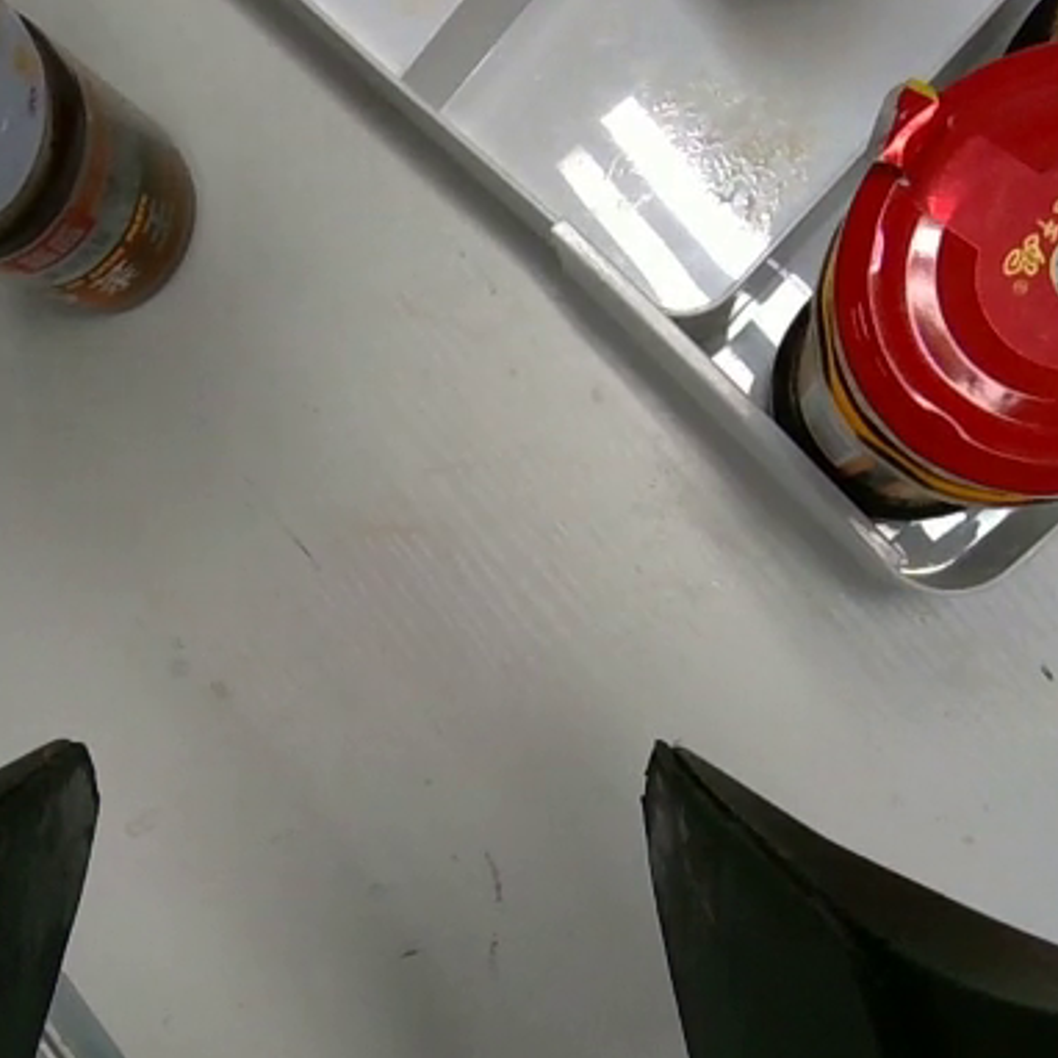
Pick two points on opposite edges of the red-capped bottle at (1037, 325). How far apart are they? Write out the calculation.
Real size ≈ 6.5 cm
Endpoints: (1037, 48), (1037, 499)
Size in pixels = 499 − 48 = 451 px
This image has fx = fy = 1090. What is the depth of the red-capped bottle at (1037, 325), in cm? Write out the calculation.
Depth = focal length × real size ÷ size in pixels = 1090 × 6.5 ÷ 451 = 15.7 cm
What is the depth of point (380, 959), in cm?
33.8
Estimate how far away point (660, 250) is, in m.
0.295
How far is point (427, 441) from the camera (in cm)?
31.9
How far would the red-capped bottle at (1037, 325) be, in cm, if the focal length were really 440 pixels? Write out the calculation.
Depth = focal length × real size ÷ size in pixels = 440 × 6.5 ÷ 451 = 6.3 cm
